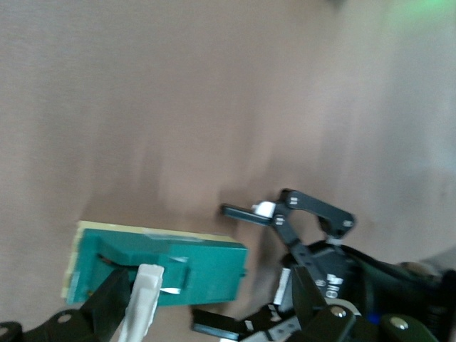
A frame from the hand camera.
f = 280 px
Q1. Which side of the fingers is the lever at pixel (143, 307) on, and how far over? Answer in a sentence.
A1. That's 3 centimeters left.

Q2. how far away is the lever at pixel (143, 307) from the camera in this shot
Tell me briefly.
A2. Roughly 13 centimeters.

